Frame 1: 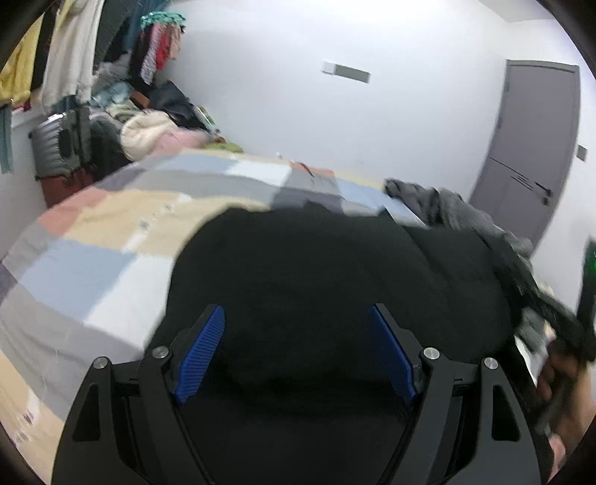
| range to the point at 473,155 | 5 feet. |
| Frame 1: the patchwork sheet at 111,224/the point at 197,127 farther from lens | The point at 197,127. |
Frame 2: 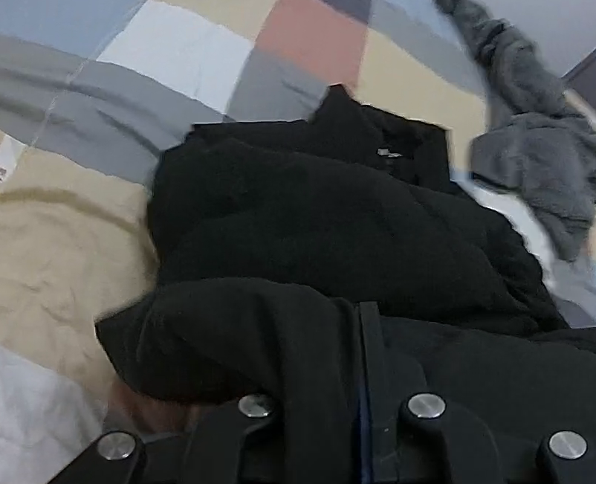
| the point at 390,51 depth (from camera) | 3 feet. |
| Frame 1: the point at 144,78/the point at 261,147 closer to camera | The point at 144,78. |
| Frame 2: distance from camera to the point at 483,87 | 3 feet. |
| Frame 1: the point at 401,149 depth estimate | 5 feet. |
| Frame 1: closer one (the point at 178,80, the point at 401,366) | The point at 401,366. |
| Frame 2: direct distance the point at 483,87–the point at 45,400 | 3 feet. |
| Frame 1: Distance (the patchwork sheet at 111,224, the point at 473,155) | 8 feet. |
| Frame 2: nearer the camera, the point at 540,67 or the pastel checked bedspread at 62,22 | The pastel checked bedspread at 62,22. |
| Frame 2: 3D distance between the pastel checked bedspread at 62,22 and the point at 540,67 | 3 feet. |
